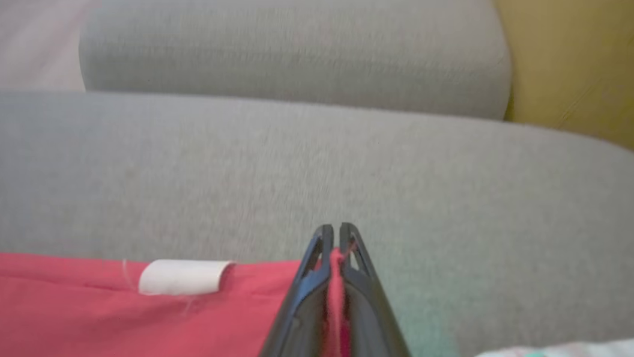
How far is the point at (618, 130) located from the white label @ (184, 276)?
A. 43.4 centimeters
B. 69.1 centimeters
A.
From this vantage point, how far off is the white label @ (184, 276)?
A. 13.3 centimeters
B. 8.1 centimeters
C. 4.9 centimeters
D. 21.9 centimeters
A.
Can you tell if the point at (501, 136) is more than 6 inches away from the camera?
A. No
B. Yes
B.
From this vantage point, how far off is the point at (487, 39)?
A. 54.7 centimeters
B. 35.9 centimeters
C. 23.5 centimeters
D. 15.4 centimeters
B.
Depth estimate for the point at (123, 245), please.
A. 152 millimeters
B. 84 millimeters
A.
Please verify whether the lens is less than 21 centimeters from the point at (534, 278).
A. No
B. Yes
B.
